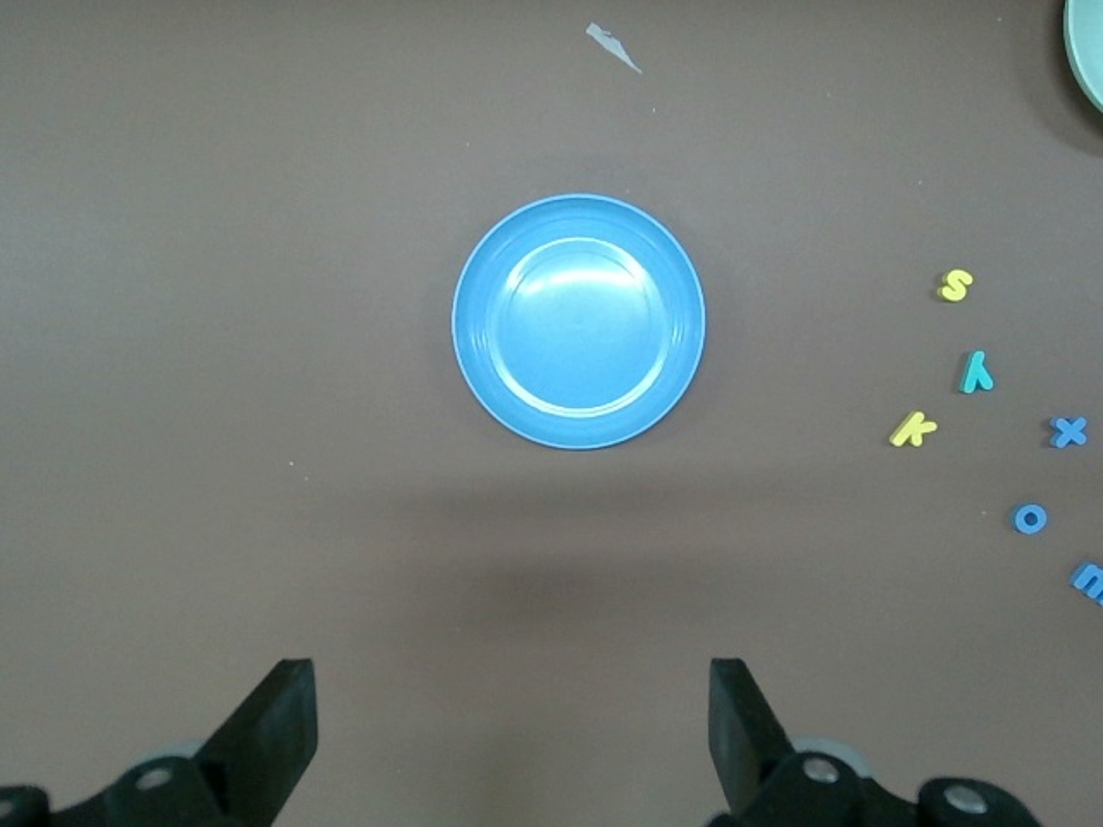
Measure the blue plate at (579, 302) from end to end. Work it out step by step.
True size ≈ 19.7 cm
Opposite edges: (579, 195), (579, 448)
Apparent size = 448 − 195 = 253 px
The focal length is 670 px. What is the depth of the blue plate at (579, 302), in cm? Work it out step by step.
Distance = focal length × true size ÷ apparent size = 670 × 19.7 ÷ 253 = 52.2 cm
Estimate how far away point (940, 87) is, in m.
0.513
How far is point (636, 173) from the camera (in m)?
0.528
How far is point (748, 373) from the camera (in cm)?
54.4
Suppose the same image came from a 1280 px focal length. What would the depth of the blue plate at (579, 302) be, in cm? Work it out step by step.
Distance = focal length × true size ÷ apparent size = 1280 × 19.7 ÷ 253 = 99.7 cm
